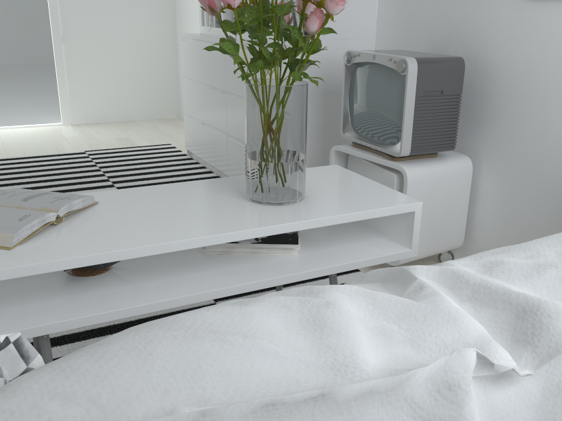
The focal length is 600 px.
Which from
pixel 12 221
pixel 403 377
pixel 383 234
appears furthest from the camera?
pixel 383 234

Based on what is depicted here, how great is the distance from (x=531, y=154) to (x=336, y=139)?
1.02 meters

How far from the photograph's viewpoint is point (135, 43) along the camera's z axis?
5350 millimetres

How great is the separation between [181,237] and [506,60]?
1.44 metres

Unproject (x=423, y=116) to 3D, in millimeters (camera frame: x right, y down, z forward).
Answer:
(508, -336, 2138)

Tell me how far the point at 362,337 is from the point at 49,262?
3.50ft

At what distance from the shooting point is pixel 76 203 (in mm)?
1491

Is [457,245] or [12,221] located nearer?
[12,221]

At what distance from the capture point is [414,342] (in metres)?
0.30

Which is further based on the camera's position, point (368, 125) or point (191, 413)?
point (368, 125)

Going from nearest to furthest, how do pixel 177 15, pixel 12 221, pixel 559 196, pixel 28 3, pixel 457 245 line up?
pixel 12 221
pixel 559 196
pixel 457 245
pixel 177 15
pixel 28 3

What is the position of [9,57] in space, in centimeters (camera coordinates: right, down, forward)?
(-439, -246, 1000)

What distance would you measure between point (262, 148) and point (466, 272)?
3.97 feet

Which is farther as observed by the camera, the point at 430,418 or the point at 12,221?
the point at 12,221

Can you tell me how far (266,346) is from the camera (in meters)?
0.25

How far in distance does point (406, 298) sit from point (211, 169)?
12.0 feet

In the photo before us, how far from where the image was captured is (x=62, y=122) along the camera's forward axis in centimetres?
525

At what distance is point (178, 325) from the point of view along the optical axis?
25 centimetres

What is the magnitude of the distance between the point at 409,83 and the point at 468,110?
1.37 feet

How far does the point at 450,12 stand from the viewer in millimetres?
2380

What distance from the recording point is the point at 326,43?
2737mm

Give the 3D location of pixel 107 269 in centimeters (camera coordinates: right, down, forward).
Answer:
(-43, 15, 152)

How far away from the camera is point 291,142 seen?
153 centimetres
